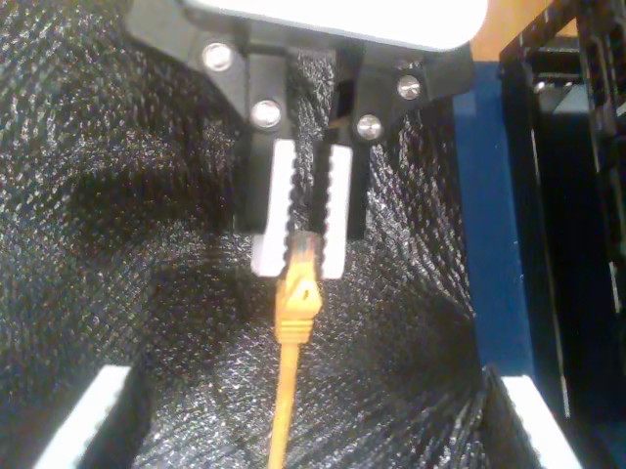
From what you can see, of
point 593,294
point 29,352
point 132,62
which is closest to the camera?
point 29,352

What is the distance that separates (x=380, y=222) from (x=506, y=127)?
0.623 ft

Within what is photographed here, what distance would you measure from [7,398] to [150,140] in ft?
0.727

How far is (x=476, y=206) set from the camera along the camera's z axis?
0.583m

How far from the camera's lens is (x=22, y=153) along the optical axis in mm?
462

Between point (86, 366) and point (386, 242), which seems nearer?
point (86, 366)

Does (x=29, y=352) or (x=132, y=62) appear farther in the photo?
(x=132, y=62)

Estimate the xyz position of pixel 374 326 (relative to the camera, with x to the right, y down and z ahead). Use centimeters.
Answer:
(4.6, 8.1, 51.1)

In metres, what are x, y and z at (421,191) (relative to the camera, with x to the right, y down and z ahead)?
(0.091, -0.038, 0.537)

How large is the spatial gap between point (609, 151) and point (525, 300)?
182 mm

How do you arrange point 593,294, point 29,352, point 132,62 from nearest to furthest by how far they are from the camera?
point 29,352 → point 132,62 → point 593,294

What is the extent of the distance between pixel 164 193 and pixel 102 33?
0.140 m

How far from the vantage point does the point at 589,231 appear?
1.864 ft

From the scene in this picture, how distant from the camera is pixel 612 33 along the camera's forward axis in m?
0.437

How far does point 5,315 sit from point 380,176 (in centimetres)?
31.8

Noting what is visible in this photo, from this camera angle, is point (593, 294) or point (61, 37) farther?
point (593, 294)

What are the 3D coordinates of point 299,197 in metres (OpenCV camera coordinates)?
(-0.017, -0.030, 0.507)

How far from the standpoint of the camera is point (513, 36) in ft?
1.998

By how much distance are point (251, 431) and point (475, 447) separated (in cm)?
19.3

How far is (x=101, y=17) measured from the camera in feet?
1.606

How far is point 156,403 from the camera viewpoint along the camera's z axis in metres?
0.458

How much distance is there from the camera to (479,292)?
22.22 inches

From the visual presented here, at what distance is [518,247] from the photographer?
23.23 inches
